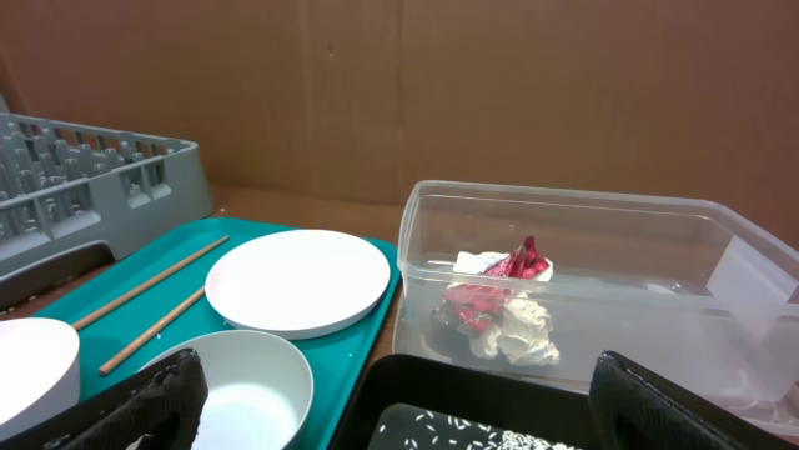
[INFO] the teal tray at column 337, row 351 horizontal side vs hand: left
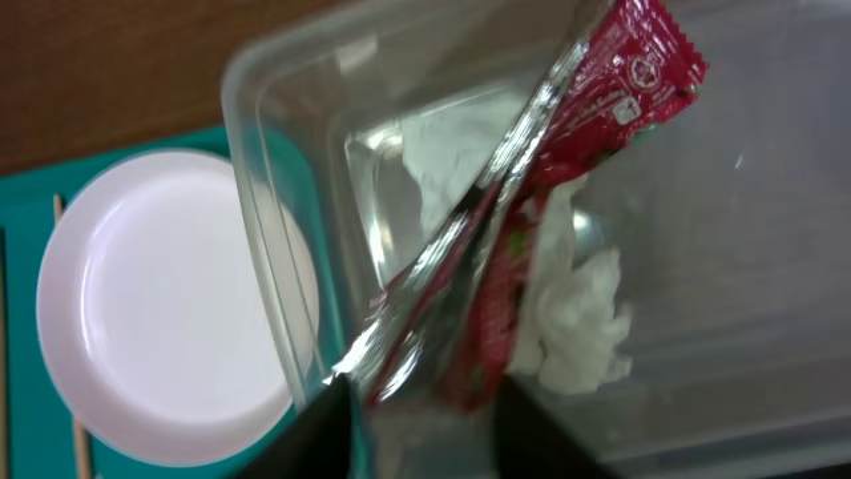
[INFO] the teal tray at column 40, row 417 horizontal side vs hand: left
